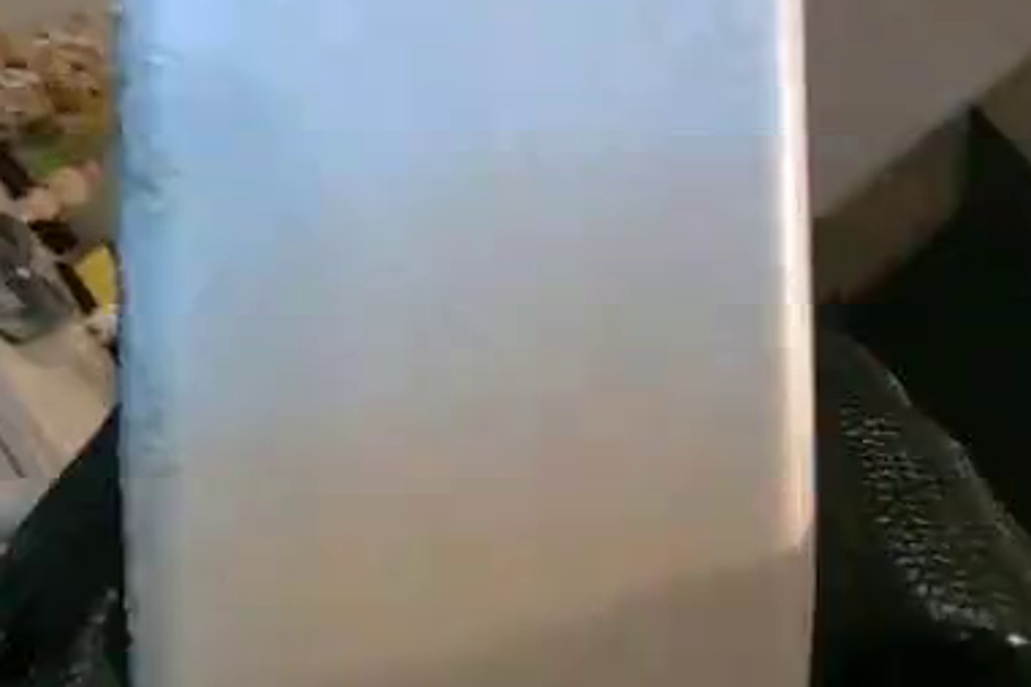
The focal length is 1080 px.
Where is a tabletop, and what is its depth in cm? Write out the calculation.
Location: (465, 191)
Opposite edges: (123, 220), (807, 214)
Apparent size = sqrt((807 - 123)^2 + (220 - 214)^2) = 684 px
Real size: about 4.4 cm
Depth = focal length * real size / apparent size = 1080 * 4.4 / 684 = 6.9 cm
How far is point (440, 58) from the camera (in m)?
0.067
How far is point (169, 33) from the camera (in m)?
0.067
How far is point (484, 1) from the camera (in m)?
0.067
